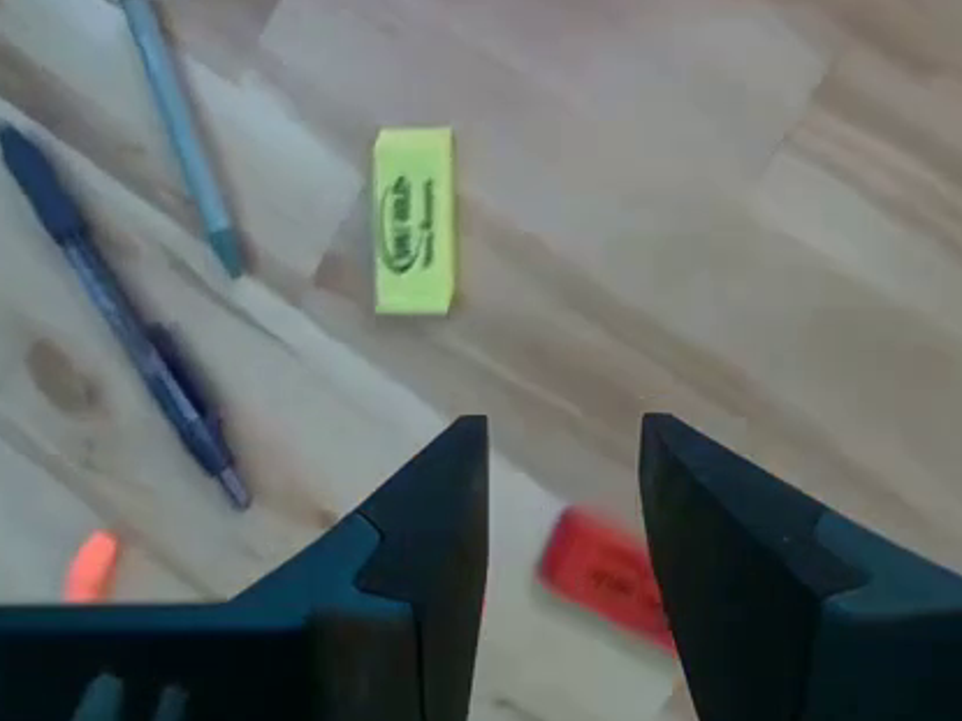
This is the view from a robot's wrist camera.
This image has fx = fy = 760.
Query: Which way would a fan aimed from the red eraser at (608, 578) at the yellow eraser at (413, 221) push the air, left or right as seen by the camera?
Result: left
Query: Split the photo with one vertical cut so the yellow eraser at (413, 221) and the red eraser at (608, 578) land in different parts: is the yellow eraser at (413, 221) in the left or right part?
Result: left
